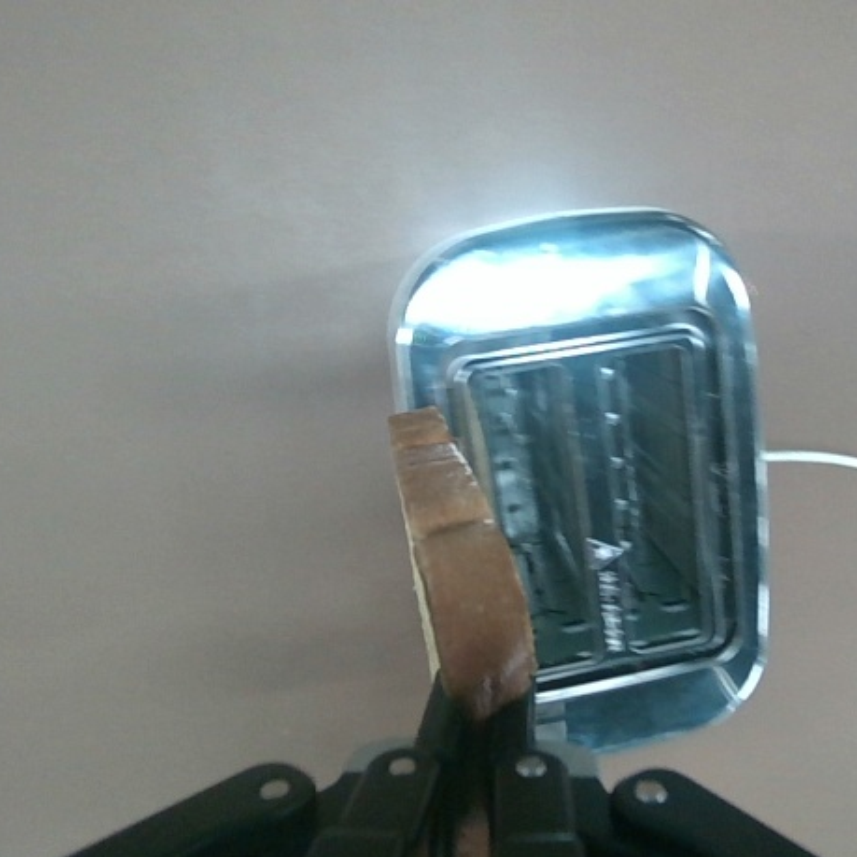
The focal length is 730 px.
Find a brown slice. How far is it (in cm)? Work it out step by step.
Location: (467, 579)
Opposite edges: (415, 571), (508, 553)
Size in pixels = sqrt((508 - 415)**2 + (571 - 553)**2) = 95 px
Physical size ~ 2.1 cm
Distance from the camera = focal length * physical size / size in pixels = 730 * 2.1 / 95 = 16.1 cm
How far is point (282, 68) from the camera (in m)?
0.42
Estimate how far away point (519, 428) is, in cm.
31.7
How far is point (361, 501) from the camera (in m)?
0.49
